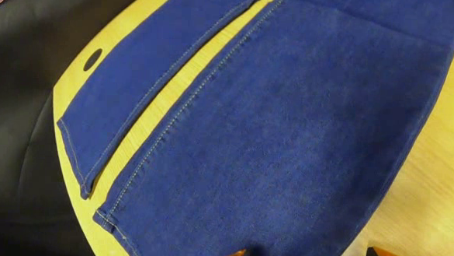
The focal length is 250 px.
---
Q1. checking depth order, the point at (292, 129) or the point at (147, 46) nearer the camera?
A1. point at (292, 129)

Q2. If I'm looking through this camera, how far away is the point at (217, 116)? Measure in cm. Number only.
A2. 21.1

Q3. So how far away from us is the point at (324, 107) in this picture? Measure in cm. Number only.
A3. 17.1

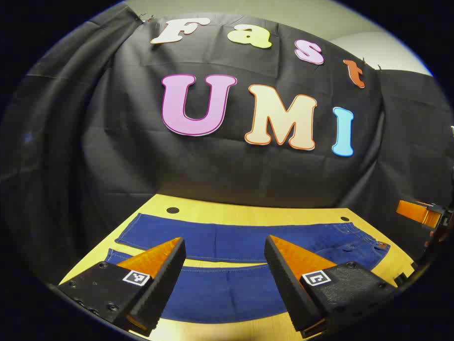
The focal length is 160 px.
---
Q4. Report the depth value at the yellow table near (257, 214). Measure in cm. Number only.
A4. 62.8

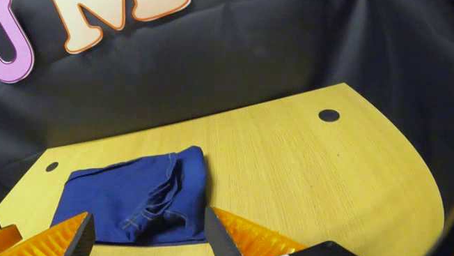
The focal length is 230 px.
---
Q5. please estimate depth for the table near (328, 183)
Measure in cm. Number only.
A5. 38.4

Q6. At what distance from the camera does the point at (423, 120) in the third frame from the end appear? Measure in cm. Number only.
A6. 13.2

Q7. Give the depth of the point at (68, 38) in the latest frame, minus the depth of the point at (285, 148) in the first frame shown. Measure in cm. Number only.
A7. 31.3

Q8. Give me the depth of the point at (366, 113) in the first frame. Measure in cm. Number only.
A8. 15.4

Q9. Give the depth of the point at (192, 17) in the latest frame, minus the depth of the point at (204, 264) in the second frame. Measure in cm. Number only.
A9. 20.7

